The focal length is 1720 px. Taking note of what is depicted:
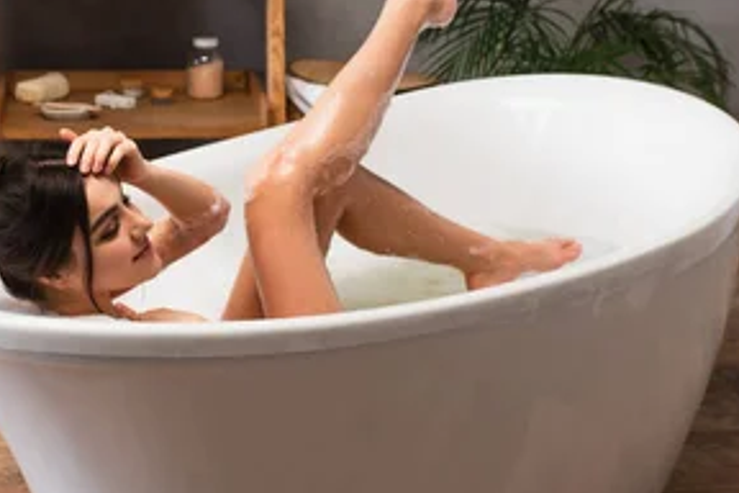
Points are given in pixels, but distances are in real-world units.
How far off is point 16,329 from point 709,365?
1.18 metres

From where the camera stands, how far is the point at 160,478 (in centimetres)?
199

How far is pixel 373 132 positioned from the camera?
2.44 metres

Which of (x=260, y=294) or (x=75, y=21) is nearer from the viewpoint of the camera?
(x=260, y=294)

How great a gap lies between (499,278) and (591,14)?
1.41 meters

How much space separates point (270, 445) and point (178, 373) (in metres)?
0.18

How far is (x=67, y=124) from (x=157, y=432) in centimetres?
178

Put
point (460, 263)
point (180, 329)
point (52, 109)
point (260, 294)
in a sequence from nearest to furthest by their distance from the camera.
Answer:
point (180, 329) → point (260, 294) → point (460, 263) → point (52, 109)

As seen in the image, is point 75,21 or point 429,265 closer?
point 429,265

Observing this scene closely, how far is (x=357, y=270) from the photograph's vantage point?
9.51ft

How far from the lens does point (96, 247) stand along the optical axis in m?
2.08

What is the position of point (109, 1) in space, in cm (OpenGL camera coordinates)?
(-59, 56, -389)

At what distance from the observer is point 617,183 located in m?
2.95

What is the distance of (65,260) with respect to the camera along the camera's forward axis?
206 cm

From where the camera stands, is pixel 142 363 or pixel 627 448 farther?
pixel 627 448

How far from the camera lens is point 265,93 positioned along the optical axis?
150 inches

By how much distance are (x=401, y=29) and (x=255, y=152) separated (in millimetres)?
360

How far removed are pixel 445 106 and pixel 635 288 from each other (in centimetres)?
87

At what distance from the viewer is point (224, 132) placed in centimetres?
359

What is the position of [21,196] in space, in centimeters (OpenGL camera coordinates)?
(-41, 6, -201)

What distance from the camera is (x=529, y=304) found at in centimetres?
208

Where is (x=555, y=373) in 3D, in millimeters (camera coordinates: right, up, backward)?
(233, -159, -2188)

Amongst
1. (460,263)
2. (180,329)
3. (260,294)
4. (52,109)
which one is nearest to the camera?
(180,329)
